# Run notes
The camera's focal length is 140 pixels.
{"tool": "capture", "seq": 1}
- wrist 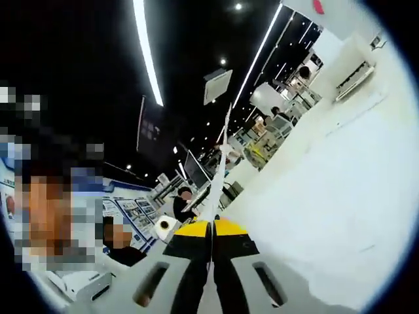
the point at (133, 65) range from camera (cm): 147
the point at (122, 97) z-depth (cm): 182
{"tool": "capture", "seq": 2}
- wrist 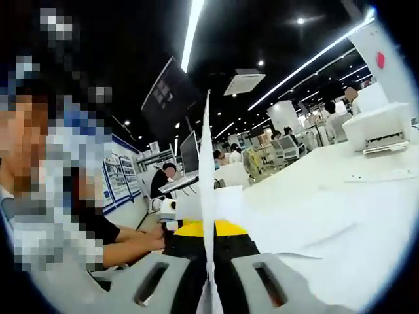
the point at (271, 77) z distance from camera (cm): 325
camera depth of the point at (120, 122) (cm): 309
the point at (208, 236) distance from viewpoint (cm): 7
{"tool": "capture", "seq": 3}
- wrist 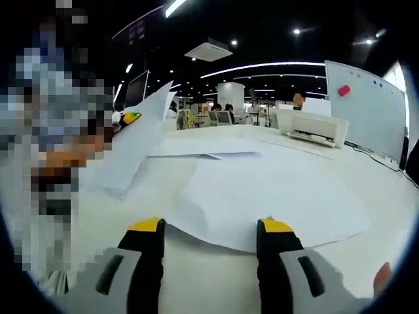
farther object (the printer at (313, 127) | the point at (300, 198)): printer at (313, 127)
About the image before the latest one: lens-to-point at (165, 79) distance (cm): 72
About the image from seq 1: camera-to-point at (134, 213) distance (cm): 264
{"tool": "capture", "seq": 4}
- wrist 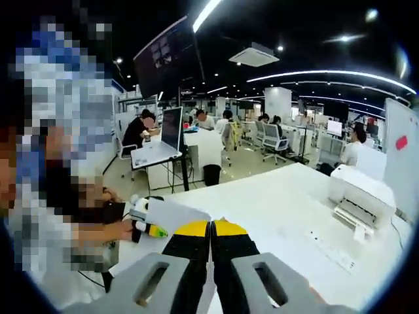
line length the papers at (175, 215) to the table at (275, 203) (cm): 43
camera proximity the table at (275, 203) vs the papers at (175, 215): papers
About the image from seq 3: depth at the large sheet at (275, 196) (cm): 16
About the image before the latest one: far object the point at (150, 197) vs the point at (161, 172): point at (161, 172)
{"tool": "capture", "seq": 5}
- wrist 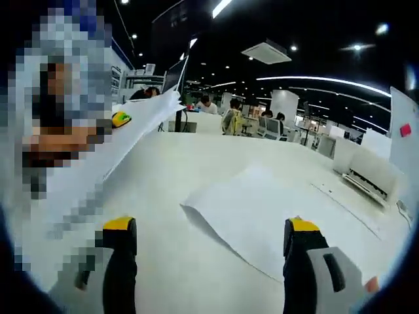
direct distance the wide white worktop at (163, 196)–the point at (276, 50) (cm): 333
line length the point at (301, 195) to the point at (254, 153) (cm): 23
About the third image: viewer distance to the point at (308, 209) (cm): 12
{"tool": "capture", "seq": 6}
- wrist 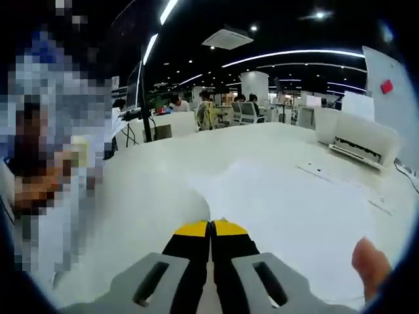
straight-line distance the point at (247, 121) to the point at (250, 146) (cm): 273
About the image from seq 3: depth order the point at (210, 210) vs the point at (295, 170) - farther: point at (295, 170)
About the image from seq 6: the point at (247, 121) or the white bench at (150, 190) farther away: point at (247, 121)
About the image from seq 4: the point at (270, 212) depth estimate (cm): 47
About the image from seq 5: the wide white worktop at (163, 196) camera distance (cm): 18
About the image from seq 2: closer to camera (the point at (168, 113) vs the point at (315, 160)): point at (315, 160)
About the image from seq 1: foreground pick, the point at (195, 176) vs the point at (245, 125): point at (195, 176)
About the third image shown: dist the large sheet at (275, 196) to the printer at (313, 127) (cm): 65
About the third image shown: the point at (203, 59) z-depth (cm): 317
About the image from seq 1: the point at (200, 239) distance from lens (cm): 8
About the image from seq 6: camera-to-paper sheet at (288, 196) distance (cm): 19
